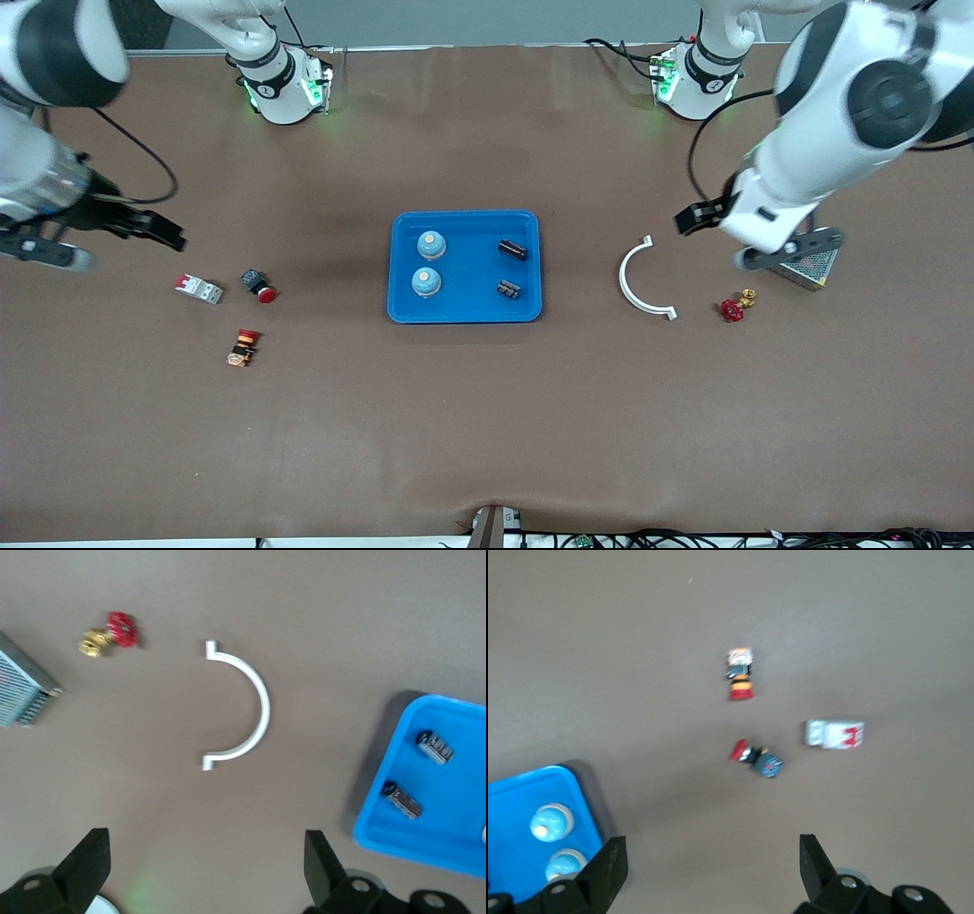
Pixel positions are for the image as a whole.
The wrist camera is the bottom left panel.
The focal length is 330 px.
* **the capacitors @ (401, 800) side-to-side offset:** 27.5 centimeters right
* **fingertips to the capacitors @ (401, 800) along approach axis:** 33.1 centimeters
